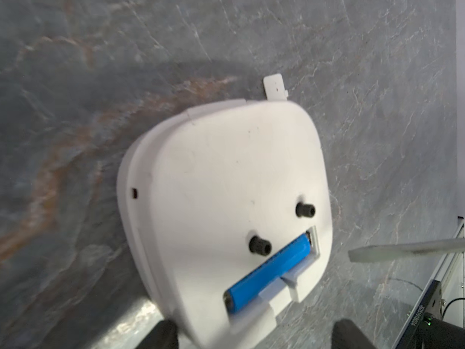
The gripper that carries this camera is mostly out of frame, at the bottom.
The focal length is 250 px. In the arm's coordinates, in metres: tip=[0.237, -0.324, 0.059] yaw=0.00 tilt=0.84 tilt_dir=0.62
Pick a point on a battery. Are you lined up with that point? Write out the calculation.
Battery: pixel (268, 275)
Spot straight below the gripper: (240, 326)
Offset right in the image: about 0.016 m
Offset up in the image: about 0.015 m
Image right, in the arm's axes = (cos(yaw), sin(yaw)) = (cos(0.00), sin(0.00)) = (1.000, 0.000)
Image up, in the arm's axes = (-sin(yaw), cos(yaw)) = (0.000, 1.000)
Move = offset right * image right + offset up * image up = 0.016 * (1.000, 0.000) + 0.015 * (0.000, 1.000) = (0.016, 0.015) m
Goal = tip + move = (0.237, -0.324) + (0.016, 0.015) = (0.253, -0.309) m
Distance to move = sqrt(0.016^2 + 0.015^2) = 0.022 m
Lined up (within 0.02 m)? 0.022 >= 0.02, so no
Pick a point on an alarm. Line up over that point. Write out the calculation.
Alarm: pixel (230, 185)
Spot straight below the gripper: (240, 326)
Offset right in the image: about -0.006 m
Offset up in the image: about 0.052 m
Image right, in the arm's axes = (cos(yaw), sin(yaw)) = (cos(0.00), sin(0.00)) = (1.000, 0.000)
Image up, in the arm's axes = (-sin(yaw), cos(yaw)) = (0.000, 1.000)
Move = offset right * image right + offset up * image up = -0.006 * (1.000, 0.000) + 0.052 * (0.000, 1.000) = (-0.006, 0.052) m
Goal = tip + move = (0.237, -0.324) + (-0.006, 0.052) = (0.231, -0.272) m
Distance to move = sqrt((-0.006)^2 + 0.052^2) = 0.052 m
Lined up already (within 0.02 m)? 0.052 >= 0.02, so no
